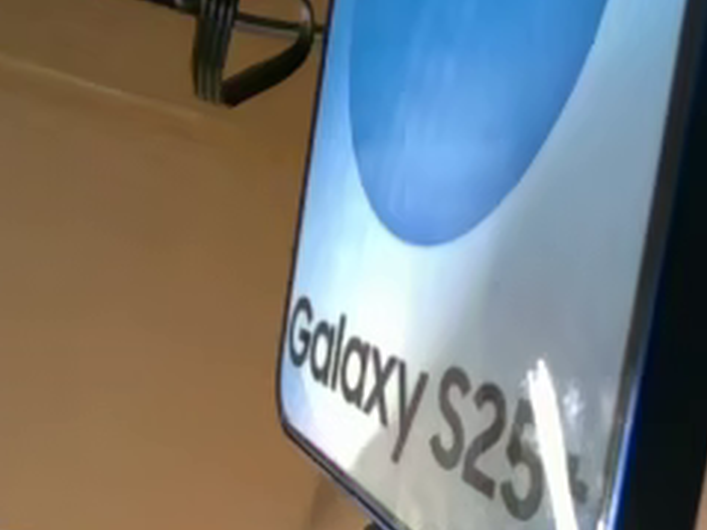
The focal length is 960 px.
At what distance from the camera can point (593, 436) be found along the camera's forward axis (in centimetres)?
6.3

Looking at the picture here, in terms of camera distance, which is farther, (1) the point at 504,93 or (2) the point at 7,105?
(2) the point at 7,105

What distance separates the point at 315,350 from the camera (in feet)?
0.365

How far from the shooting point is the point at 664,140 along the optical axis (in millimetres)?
60

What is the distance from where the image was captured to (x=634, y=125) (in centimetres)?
6.3

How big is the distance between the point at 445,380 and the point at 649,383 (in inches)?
0.99

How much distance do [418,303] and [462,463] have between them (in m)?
0.017

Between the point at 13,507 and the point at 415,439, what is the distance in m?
0.864

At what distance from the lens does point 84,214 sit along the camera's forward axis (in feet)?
2.724

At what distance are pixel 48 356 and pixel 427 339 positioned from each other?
80.9 centimetres

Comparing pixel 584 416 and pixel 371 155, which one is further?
pixel 371 155

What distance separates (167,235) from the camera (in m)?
0.850

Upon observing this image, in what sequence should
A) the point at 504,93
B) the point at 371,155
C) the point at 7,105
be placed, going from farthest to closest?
the point at 7,105 > the point at 371,155 > the point at 504,93

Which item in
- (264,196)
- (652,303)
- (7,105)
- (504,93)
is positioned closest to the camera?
(652,303)

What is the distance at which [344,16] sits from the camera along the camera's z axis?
116 mm

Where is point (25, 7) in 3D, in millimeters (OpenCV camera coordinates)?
(-250, -199, 790)

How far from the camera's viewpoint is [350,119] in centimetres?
11.0

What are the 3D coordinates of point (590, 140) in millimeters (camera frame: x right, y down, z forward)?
(17, -9, 67)

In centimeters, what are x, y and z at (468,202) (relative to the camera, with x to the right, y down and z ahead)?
(1.0, -0.5, 8.2)

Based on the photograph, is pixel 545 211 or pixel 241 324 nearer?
pixel 545 211

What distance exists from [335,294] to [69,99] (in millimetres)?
748

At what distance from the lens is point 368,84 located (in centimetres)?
10.7
